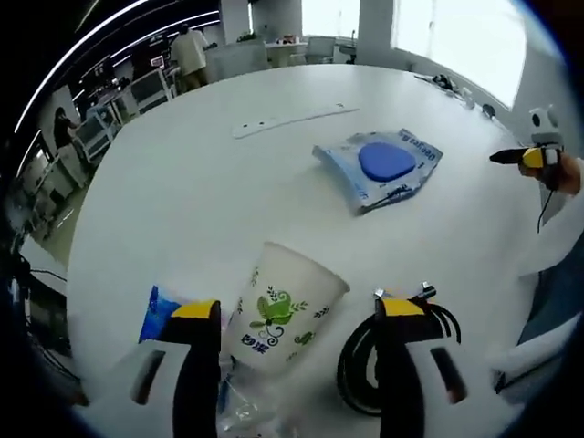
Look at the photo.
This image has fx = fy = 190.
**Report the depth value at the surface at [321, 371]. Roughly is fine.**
5 in

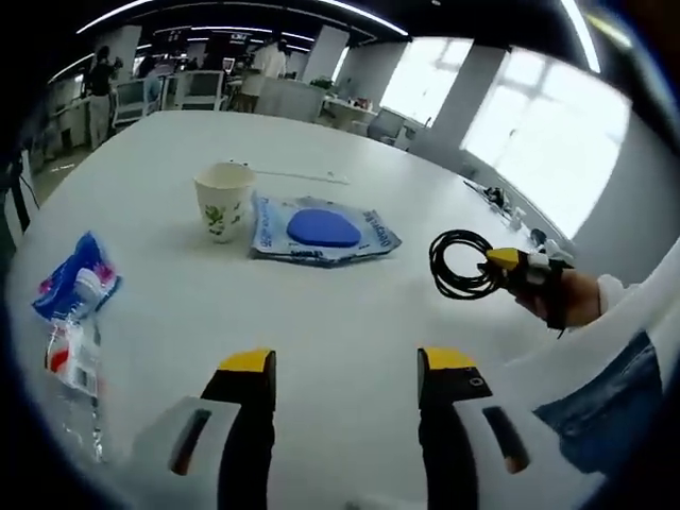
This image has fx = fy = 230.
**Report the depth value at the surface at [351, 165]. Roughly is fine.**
24 in

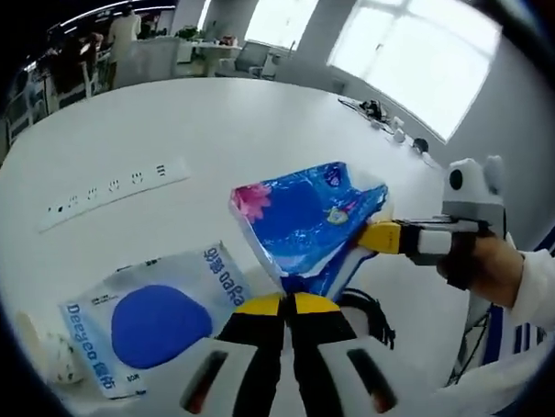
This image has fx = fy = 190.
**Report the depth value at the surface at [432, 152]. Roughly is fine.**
55 in

